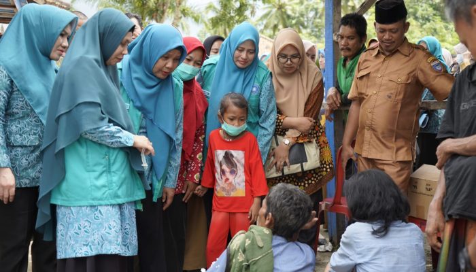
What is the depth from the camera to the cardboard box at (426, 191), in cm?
396.7
